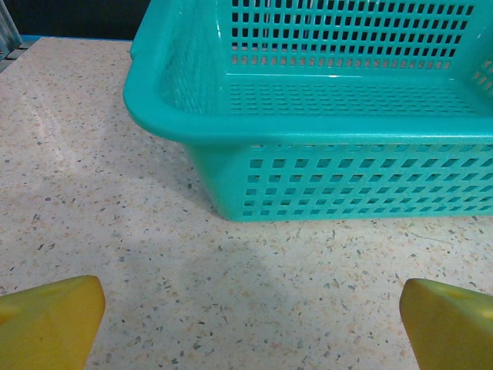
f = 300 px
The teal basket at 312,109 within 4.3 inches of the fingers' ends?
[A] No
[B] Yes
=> [A]
